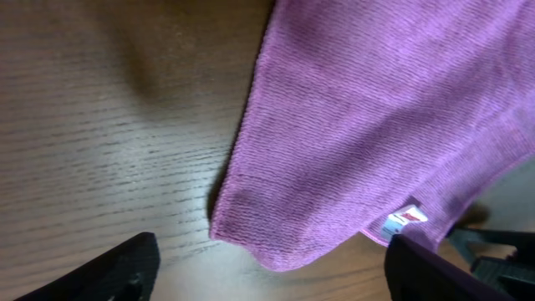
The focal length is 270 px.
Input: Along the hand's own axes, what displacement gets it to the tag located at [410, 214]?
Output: Right: 114 mm; down: 70 mm; forward: 104 mm
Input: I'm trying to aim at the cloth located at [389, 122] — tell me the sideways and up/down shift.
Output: Right: 79 mm; up: 11 mm
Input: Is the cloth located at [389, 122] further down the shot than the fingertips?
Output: No
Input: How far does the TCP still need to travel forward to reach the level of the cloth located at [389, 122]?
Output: 98 mm
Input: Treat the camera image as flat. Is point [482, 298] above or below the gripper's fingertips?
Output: Below
